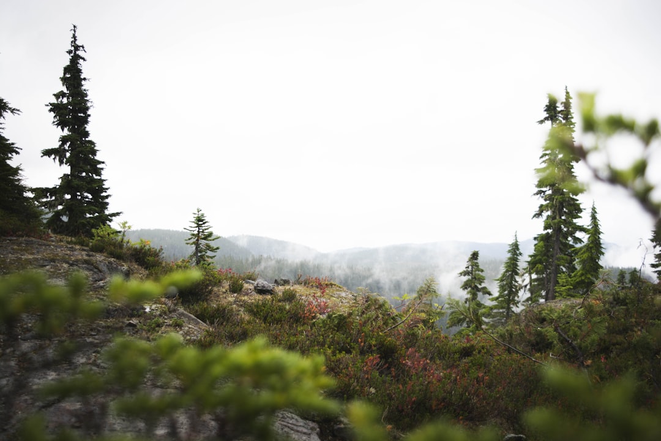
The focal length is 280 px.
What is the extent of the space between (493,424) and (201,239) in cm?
1566

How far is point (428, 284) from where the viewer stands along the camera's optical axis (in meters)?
8.10

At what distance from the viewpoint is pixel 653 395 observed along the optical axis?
13.3 feet

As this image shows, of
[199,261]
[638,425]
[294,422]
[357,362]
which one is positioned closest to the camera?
[638,425]

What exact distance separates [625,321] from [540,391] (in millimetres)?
4228

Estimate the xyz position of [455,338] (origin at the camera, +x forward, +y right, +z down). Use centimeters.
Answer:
(830, 370, 349)

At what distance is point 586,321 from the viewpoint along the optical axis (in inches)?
253

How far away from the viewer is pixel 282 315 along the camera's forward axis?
659cm

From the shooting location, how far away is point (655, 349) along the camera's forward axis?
563 centimetres

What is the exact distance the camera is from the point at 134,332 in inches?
179

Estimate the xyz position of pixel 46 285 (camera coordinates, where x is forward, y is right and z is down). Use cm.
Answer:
(131, -133, 31)

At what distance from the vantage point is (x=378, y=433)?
4.33 feet

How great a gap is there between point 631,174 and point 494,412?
4490 mm

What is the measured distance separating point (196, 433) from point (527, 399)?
203 inches

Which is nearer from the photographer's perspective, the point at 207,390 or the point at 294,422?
the point at 207,390

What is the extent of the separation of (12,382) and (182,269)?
550 centimetres

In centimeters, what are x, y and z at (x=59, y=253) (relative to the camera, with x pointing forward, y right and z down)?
(658, -636, 78)

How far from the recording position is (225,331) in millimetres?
5117

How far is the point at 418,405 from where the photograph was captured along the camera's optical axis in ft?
13.8

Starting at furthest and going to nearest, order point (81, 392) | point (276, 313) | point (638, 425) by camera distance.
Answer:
point (276, 313)
point (81, 392)
point (638, 425)

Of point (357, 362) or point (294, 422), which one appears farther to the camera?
point (357, 362)

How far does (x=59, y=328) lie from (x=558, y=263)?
2963cm

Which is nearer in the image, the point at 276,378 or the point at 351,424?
the point at 276,378
